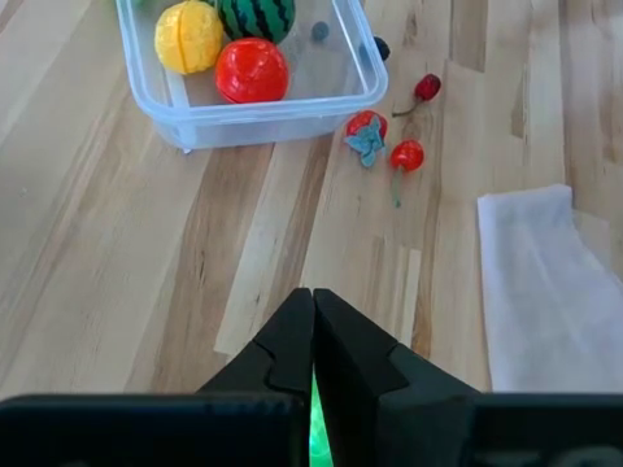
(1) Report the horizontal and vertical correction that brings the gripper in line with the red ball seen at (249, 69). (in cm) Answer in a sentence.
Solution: Lining up the fingers on the red ball seen at (249, 69) means moving them 3.3 cm left and 6.6 cm up.
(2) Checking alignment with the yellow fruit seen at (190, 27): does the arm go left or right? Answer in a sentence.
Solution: To center on the yellow fruit seen at (190, 27), the arm must translate left.
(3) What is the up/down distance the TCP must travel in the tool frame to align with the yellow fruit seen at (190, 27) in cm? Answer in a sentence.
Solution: The gripper's vertical error to the yellow fruit seen at (190, 27), expressed in its own frame, is 9.5 cm up.
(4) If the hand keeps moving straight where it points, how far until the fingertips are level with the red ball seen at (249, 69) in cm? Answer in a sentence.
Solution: For the fingertips to be even with the red ball seen at (249, 69), the arm must advance 22.7 cm.
